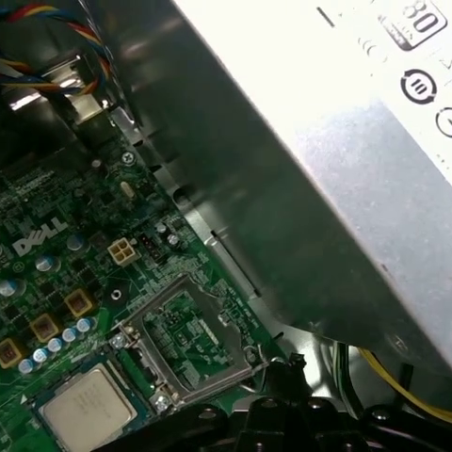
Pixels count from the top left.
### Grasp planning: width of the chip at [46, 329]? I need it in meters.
For the chip at [46, 329], the width is 0.011 m.

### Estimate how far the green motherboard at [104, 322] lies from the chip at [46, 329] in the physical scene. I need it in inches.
The green motherboard at [104, 322] lies at a distance from the chip at [46, 329] of about 1.0 in.

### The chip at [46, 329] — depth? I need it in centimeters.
The depth of the chip at [46, 329] is 17.1 cm.

